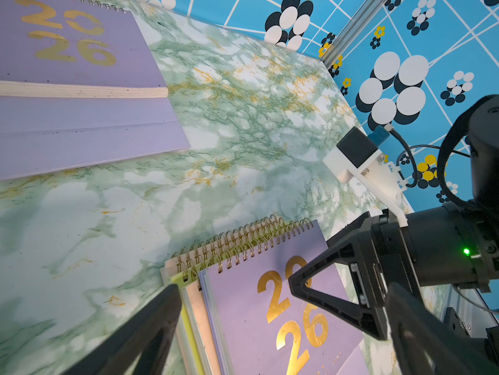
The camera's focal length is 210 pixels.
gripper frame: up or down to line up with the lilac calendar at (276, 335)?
down
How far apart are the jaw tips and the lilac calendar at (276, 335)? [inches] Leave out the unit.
4.7
